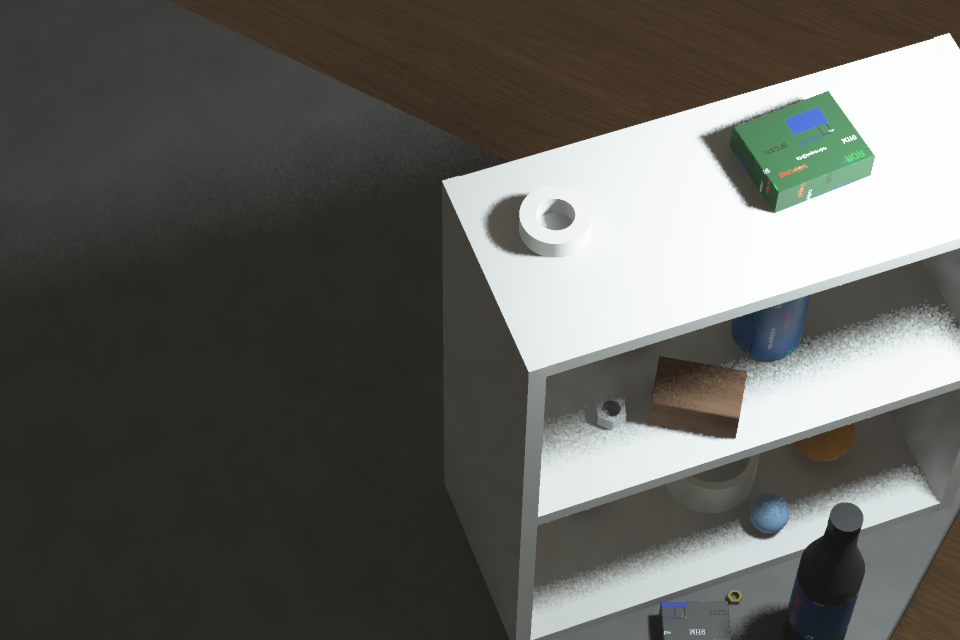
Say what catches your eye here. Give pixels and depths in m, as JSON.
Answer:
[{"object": "ball", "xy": [769, 512], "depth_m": 2.289}]

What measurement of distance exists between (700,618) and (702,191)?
0.504 m

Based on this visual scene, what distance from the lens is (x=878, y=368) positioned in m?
2.136

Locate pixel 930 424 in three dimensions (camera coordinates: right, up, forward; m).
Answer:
(0.444, -0.103, 2.302)

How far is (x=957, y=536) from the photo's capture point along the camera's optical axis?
312.0cm

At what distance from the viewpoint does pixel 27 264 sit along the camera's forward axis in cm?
251.0

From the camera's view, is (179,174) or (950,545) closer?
(179,174)

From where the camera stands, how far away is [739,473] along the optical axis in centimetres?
235.6

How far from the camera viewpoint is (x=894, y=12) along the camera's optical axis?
363.3 centimetres

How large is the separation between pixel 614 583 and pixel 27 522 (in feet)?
1.933

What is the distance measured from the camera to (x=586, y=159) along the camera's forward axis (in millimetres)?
1958

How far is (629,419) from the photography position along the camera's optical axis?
210.3 centimetres

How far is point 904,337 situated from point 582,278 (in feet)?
1.346

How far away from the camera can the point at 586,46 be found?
3.589 meters

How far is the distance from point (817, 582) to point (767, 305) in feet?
1.197

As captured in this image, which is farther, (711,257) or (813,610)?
(813,610)

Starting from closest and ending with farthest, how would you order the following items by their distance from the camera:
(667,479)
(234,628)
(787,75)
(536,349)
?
(536,349) < (667,479) < (234,628) < (787,75)

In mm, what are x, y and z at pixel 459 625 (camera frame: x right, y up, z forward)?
(-20, -298, 2276)
